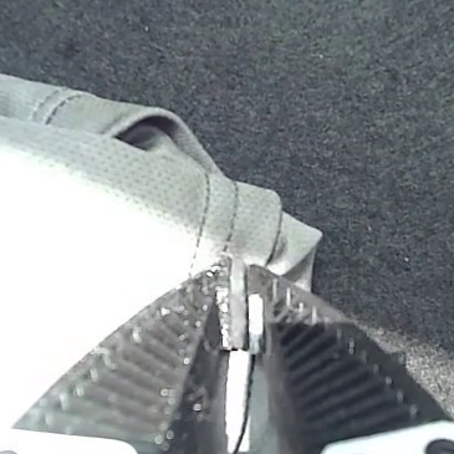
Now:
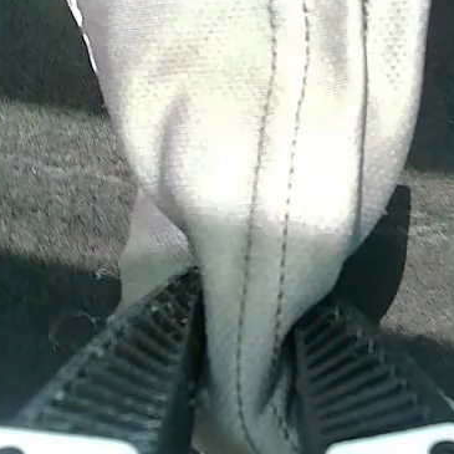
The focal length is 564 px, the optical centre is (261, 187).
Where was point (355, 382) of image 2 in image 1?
on the gripper
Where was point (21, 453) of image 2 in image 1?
on the gripper
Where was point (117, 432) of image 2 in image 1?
on the gripper
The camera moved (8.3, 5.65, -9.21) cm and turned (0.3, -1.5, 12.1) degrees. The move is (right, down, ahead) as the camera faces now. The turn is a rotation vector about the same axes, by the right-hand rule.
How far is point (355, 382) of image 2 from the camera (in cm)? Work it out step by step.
Match in image 1: it moves with the camera, so can't triangulate
Estimated depth ≈ 9.4 cm
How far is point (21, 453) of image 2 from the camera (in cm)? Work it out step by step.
Match in image 1: it moves with the camera, so can't triangulate
Estimated depth ≈ 7.6 cm
